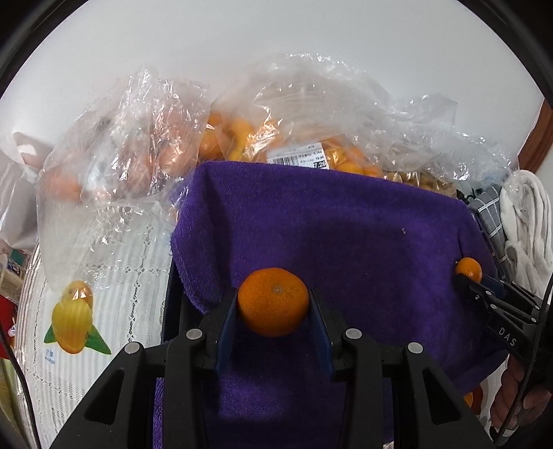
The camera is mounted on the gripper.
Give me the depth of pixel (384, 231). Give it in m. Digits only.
0.189
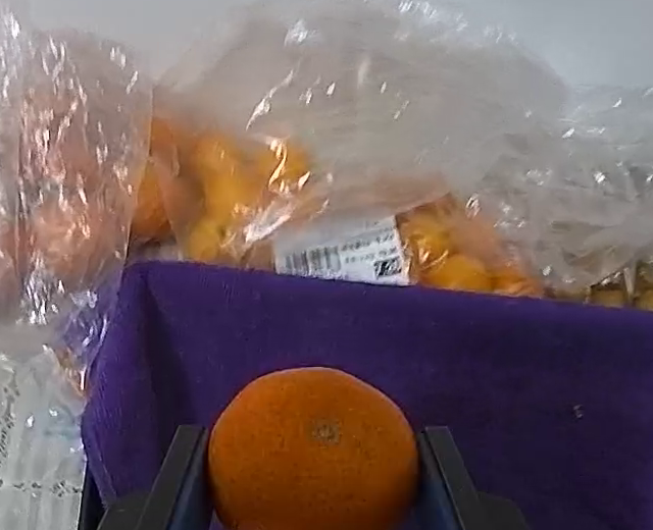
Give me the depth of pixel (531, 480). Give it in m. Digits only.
0.239
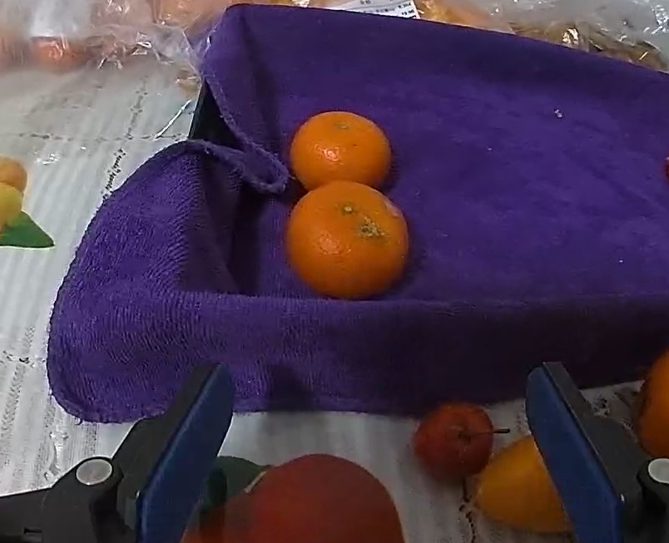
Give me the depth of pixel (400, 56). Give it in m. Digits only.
0.274
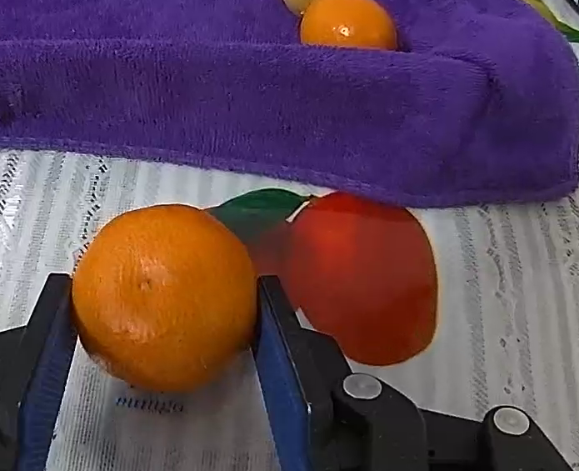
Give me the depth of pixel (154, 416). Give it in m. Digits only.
0.119
